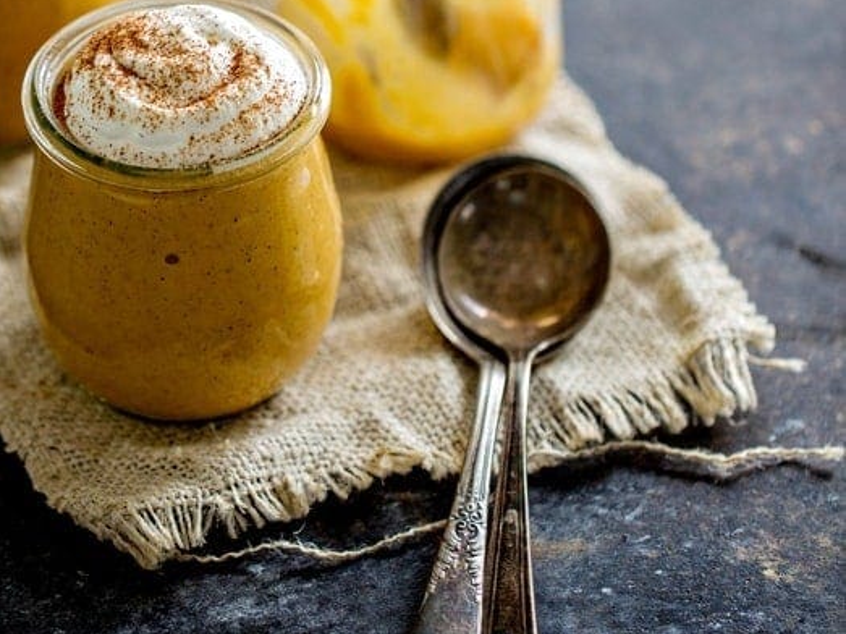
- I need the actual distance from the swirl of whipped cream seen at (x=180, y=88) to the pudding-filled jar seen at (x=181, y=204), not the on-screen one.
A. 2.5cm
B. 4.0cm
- A
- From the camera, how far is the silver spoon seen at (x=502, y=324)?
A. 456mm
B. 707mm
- B
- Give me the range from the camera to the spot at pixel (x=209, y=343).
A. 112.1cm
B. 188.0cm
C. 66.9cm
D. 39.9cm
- C
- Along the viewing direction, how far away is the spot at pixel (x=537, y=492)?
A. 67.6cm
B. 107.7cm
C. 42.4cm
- A
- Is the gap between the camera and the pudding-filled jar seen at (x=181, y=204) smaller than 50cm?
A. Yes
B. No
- B
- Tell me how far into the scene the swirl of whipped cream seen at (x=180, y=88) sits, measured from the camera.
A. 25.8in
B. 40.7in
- A
